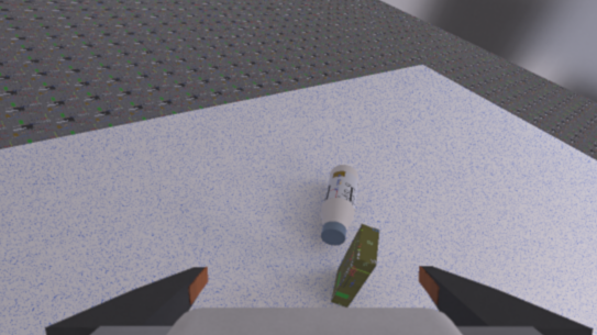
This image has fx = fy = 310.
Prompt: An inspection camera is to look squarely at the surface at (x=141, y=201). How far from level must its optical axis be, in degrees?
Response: 90°

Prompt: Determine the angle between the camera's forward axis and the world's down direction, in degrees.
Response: 51°

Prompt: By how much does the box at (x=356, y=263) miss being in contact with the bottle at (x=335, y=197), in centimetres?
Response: 2.7 cm

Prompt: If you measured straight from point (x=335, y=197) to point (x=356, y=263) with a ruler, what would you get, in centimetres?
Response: 12.9 cm

